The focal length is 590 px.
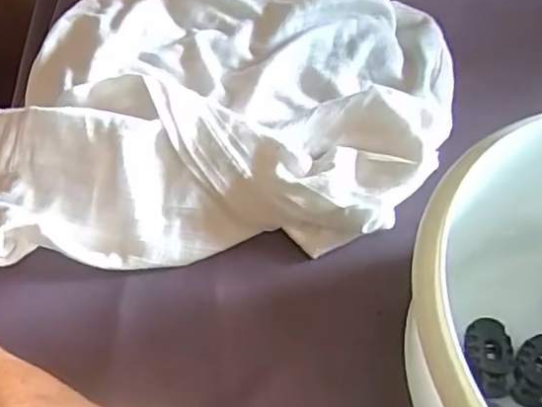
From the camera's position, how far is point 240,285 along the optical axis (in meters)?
0.266

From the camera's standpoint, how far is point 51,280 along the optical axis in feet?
0.850

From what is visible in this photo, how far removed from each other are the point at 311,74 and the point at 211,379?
0.495 feet

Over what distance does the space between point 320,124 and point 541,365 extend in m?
0.127

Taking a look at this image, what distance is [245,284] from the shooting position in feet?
0.875

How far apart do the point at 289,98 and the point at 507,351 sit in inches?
5.56

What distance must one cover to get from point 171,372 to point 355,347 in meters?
0.074

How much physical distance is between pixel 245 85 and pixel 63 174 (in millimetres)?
97

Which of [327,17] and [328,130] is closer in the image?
[328,130]

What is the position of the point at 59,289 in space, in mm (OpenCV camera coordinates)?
(-94, 38, 257)

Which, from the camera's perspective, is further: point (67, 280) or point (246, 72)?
point (246, 72)

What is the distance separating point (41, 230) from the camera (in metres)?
0.251

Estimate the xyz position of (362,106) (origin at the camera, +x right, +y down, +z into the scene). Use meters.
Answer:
(0.041, -0.044, 0.273)

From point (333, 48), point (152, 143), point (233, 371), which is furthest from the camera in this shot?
point (333, 48)

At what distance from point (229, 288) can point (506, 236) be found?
0.120m

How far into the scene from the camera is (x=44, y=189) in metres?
0.272

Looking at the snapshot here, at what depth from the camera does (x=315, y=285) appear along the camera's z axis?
0.266 m

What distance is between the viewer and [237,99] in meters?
0.282

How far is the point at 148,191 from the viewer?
0.869 ft

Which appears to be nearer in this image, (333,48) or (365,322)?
(365,322)

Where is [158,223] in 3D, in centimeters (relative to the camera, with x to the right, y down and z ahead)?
(-5.1, 0.9, 26.5)

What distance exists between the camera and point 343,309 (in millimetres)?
258

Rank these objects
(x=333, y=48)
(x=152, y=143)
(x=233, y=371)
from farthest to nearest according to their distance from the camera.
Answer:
(x=333, y=48) → (x=152, y=143) → (x=233, y=371)
